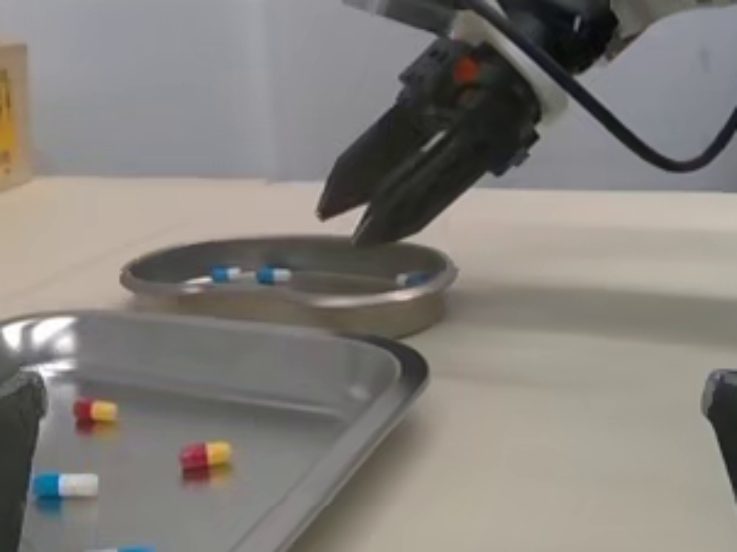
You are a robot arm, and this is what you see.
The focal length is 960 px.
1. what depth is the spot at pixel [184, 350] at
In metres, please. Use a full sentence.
The spot at pixel [184, 350] sits 0.404 metres from the camera.
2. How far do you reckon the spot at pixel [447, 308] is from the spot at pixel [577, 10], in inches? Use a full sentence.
The spot at pixel [577, 10] lies at a distance from the spot at pixel [447, 308] of about 5.8 inches.
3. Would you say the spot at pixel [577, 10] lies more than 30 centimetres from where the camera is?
yes
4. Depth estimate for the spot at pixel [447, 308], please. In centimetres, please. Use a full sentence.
In this image, the depth of the spot at pixel [447, 308] is roughly 47.7 centimetres.
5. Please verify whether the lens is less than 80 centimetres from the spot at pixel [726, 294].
yes
